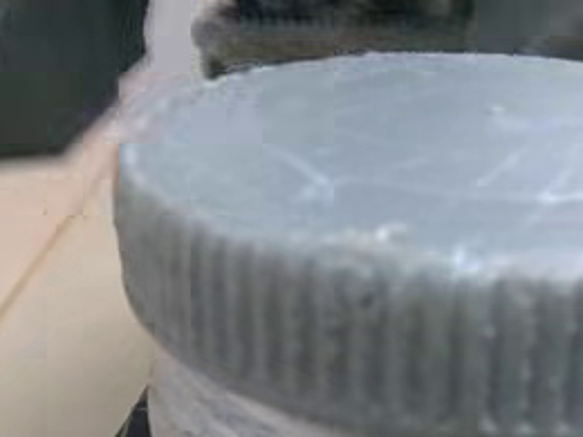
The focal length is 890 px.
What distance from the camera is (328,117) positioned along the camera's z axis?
0.066 metres

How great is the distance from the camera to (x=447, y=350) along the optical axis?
4.8cm

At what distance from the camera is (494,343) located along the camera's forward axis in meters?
0.048

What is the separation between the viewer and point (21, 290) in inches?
16.32

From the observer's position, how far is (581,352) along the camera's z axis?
48mm

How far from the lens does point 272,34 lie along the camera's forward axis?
0.526 feet
